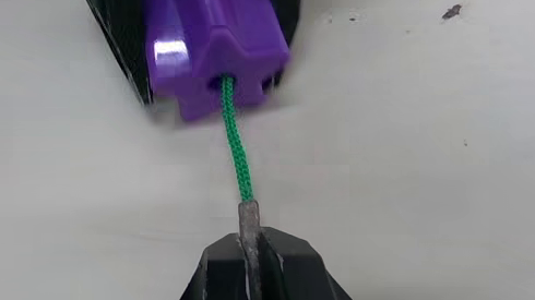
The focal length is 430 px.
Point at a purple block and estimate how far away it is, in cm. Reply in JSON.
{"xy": [213, 26], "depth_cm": 9.0}
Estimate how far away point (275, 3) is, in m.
0.106
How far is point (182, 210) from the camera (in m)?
0.105
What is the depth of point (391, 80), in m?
0.115
